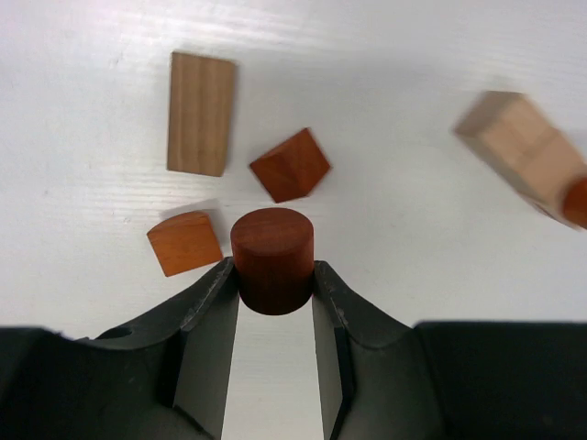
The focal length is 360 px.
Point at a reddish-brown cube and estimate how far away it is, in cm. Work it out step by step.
Position in the image: (292, 169)
Edges: (265, 187), (321, 151)
Size in pixels = √((321 − 265)² + (187 − 151)²) = 67 px
Actual size ≈ 3.9 cm
Distance = focal length × actual size / size in pixels = 360 × 3.9 / 67 = 21.0 cm
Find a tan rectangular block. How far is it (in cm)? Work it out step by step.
Position in the image: (203, 80)
Edges: (194, 173), (204, 57)
Size in pixels = √((204 − 194)² + (173 − 57)²) = 116 px
Actual size ≈ 5.8 cm
Distance = focal length × actual size / size in pixels = 360 × 5.8 / 116 = 18.0 cm
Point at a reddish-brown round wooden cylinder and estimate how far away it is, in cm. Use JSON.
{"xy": [271, 238], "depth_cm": 11.9}
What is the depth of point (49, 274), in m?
0.22
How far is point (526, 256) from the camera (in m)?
0.25
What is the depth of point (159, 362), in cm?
5.8
